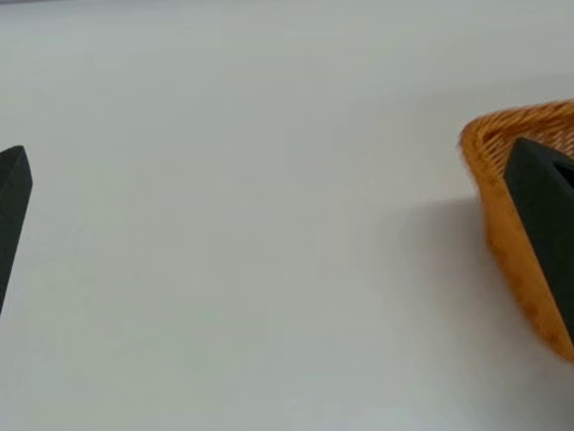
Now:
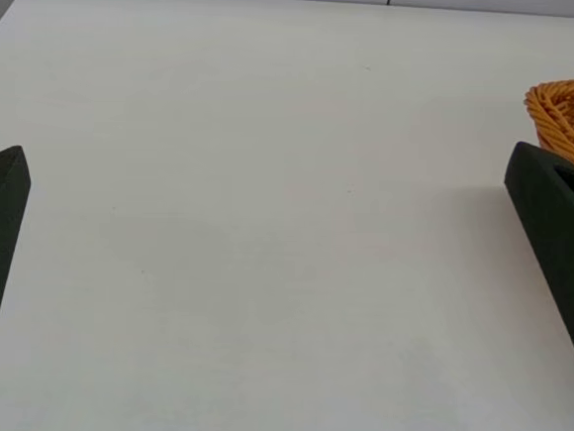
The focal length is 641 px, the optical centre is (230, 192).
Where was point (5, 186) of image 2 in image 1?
on the gripper
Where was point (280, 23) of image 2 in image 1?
[227, 21]
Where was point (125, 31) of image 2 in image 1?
[74, 57]
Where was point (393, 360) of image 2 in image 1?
[353, 408]
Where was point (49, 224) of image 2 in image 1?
[38, 310]
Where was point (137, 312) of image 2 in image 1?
[129, 395]
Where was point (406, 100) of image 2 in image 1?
[355, 104]
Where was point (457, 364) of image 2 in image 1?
[409, 403]
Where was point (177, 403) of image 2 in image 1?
out of view
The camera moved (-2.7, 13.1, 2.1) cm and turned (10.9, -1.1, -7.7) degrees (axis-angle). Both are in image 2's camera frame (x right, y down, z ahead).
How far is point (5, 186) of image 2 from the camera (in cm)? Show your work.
In image 1: it moves with the camera, so can't triangulate
Estimated depth ≈ 10.6 cm
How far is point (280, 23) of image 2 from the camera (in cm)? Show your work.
In image 1: (227, 21)
Lens distortion: small
Corrected for the turn = (227, 21) rotated by (-10.9, 1.1, 7.7) degrees = (253, 148)
Disparity in y = 148 - 23 = 125 px
Pixels from centre = 148 - 192 = -44 px
Depth = (focal length * move down - pixels from centre * move ahead) / disparity = (641 * 13.1 - (-44) * 2.1) / 125 = (8397.1 - (-92.4)) / 125 = 8489.5 / 125 = 67.9 cm
